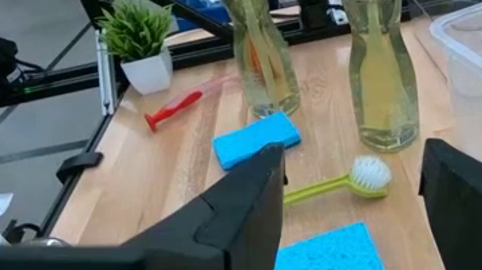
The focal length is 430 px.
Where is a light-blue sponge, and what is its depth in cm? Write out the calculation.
Pixel: (238, 143)
Edge pixels: (216, 156), (292, 125)
Size in pixels = sqrt((292 - 216)**2 + (156 - 125)**2) = 82 px
Actual size ~ 10.3 cm
Distance = focal length * actual size / size in pixels = 430 * 10.3 / 82 = 54.0 cm
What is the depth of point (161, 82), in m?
0.737
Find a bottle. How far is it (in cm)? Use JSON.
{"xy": [383, 87], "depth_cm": 46.7}
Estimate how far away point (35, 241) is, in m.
0.489
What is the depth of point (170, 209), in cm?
49.7
